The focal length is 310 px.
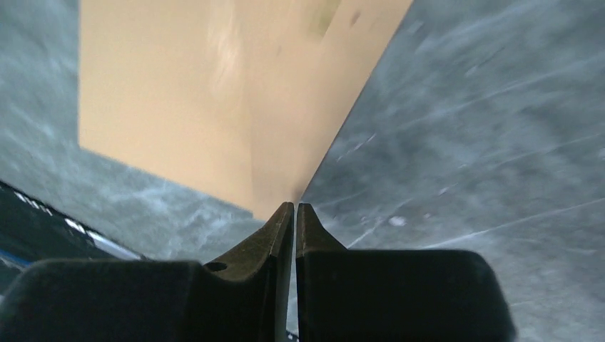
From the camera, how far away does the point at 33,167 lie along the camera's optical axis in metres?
0.165

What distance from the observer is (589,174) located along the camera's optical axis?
141 mm

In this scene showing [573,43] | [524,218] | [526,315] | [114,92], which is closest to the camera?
[573,43]

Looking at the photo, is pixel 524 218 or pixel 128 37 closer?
pixel 128 37

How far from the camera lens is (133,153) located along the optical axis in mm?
152

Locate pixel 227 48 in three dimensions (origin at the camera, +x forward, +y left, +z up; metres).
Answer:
(0.119, 0.031, 0.047)

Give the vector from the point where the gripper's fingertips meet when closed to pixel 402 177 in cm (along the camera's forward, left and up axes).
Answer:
(0.0, -5.1, 1.5)

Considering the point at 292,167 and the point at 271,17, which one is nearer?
the point at 271,17

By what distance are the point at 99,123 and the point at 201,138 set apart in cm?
4.9

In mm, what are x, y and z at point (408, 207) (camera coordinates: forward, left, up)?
(160, -52, -20)

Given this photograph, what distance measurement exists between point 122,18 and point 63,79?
4.4cm

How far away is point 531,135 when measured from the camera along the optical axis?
132mm

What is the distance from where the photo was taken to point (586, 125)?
128 mm

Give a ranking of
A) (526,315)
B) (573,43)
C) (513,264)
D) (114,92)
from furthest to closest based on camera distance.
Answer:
1. (526,315)
2. (513,264)
3. (114,92)
4. (573,43)

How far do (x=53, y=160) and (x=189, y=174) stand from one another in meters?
0.074

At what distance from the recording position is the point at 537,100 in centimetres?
12.4

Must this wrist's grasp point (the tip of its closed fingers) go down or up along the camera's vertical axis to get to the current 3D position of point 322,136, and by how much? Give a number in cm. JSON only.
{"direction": "up", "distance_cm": 3.3}

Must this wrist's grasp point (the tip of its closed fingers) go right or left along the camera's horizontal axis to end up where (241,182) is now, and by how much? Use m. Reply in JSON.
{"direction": "left", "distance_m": 0.028}

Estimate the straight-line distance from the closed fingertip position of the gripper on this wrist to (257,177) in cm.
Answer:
2.5

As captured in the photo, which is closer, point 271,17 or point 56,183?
point 271,17

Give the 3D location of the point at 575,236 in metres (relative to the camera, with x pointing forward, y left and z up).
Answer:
(0.163, -0.142, -0.035)

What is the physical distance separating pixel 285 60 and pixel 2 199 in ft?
0.618

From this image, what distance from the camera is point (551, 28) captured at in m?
0.109

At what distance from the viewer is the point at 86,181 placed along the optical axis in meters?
0.167

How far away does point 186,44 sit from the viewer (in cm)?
11.9

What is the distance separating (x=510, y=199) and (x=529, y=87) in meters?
0.058
